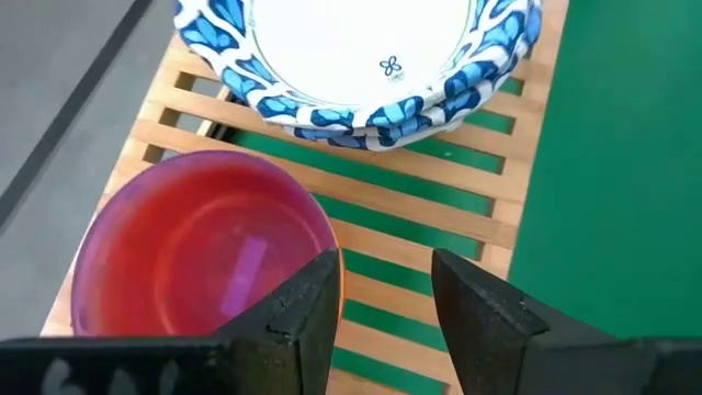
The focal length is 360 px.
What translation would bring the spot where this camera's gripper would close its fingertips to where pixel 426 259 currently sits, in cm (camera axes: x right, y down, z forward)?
(3.3, 1.5, 10.1)

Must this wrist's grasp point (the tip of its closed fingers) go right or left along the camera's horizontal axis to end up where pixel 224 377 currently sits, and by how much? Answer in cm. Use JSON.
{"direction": "left", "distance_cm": 2.3}

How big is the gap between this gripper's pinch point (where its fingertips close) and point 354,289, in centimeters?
10.9

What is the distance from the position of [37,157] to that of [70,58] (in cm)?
40.1

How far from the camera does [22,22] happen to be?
1397 millimetres

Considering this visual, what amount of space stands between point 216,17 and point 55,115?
1.53m

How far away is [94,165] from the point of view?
1.24 m

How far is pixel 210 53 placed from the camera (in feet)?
0.57

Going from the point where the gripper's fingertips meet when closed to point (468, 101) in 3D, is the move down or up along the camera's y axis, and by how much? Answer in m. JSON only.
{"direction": "up", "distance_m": 0.066}

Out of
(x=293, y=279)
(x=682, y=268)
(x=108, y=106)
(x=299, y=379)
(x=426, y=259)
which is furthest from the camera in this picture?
(x=108, y=106)

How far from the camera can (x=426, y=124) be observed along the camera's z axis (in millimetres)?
165

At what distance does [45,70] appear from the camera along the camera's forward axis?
4.413ft

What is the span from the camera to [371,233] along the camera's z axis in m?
0.22

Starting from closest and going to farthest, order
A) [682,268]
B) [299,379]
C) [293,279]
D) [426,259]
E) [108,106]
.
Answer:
[299,379], [293,279], [426,259], [682,268], [108,106]

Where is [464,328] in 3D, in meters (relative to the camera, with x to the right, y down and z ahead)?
(0.026, 0.029, 0.082)

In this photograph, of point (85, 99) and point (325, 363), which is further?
point (85, 99)

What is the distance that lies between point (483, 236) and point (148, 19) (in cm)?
159.6

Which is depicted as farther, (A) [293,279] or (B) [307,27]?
(B) [307,27]

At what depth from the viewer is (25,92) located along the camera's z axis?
133.3 cm

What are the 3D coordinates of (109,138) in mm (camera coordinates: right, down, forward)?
(-876, -225, 1259)

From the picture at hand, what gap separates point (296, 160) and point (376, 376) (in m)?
0.14

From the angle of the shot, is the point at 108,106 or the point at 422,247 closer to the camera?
the point at 422,247

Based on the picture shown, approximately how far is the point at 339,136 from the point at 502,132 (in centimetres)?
11.8

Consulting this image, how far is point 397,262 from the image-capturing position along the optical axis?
0.21 metres

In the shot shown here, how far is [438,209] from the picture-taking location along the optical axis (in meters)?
0.21

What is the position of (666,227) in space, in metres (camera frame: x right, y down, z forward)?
(0.316, 0.026, 0.355)

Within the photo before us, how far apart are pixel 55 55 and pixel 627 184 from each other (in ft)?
6.00
